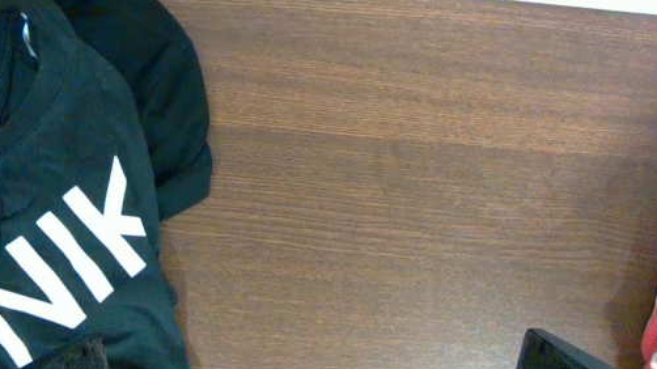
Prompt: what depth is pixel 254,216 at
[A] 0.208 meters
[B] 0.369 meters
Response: B

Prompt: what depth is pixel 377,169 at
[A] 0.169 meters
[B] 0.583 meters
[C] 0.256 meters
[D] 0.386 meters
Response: D

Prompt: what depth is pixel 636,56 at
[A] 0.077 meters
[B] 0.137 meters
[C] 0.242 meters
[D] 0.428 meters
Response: D

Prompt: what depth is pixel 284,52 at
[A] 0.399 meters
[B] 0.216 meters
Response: A

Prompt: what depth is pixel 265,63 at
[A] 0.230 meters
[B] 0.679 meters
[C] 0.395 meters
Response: C

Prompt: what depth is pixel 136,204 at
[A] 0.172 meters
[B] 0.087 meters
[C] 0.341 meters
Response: C

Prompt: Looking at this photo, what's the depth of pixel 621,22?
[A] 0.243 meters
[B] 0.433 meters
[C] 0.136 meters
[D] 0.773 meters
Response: B

